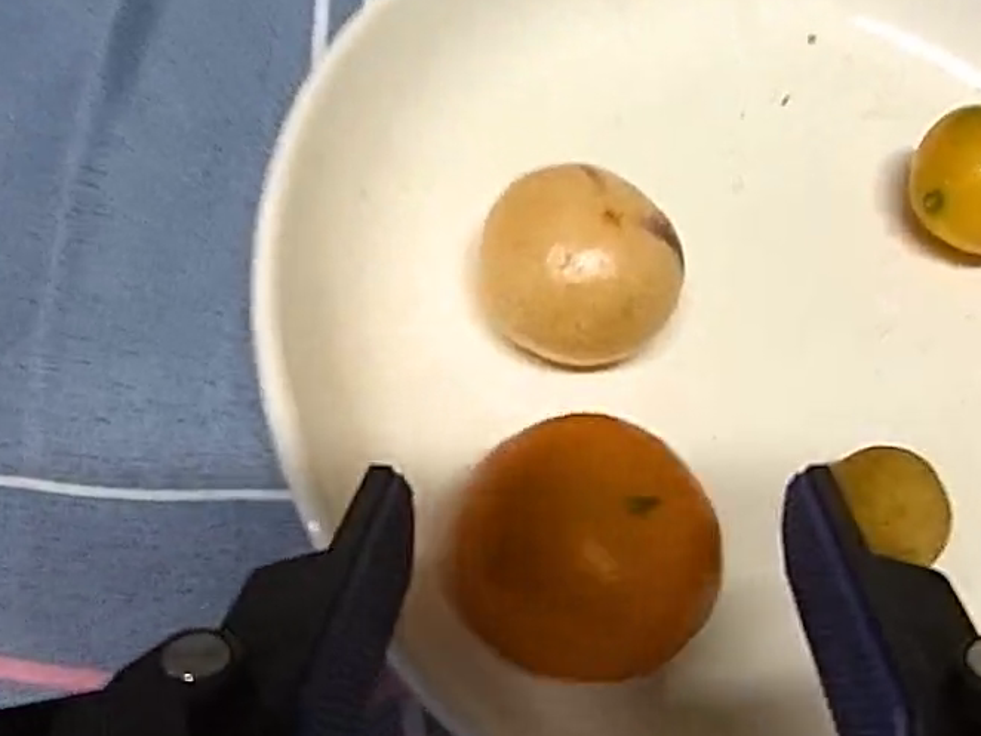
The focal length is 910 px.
Plotting raw top-origin pixel (x, y) centers on a standard y-up chart, which point sits nearer the chart's bottom, the pale round fruit located at (x=581, y=270) or the orange located at (x=590, y=557)?
Answer: the pale round fruit
Suppose the white plate located at (x=746, y=57) moved straight down the image without any sideways drift. Would it end up in the right half of the frame?
Answer: yes
